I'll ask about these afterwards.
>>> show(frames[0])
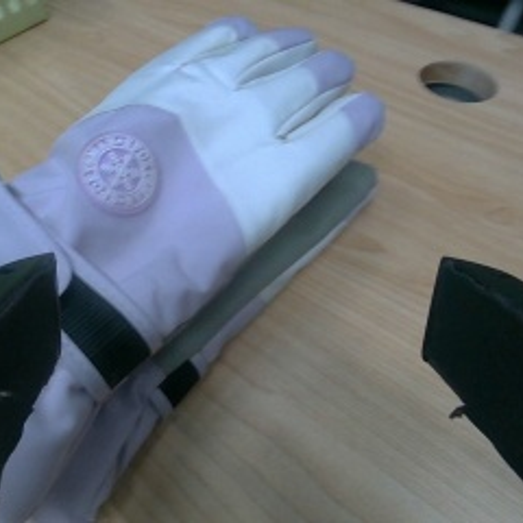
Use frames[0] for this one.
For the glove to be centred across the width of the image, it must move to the right.
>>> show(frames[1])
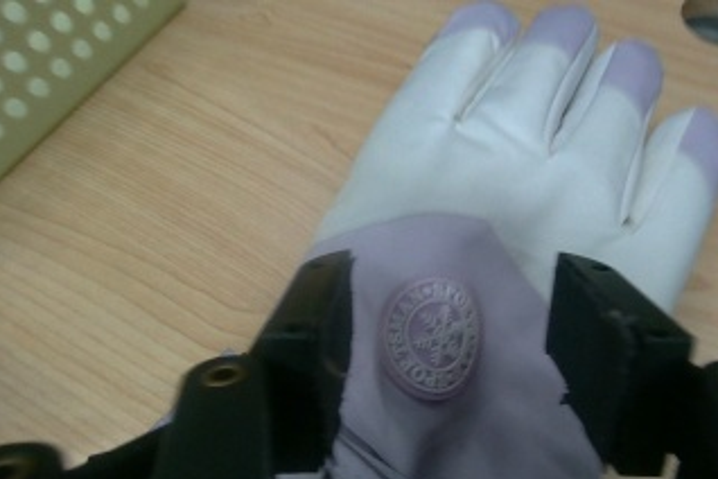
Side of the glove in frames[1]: right.
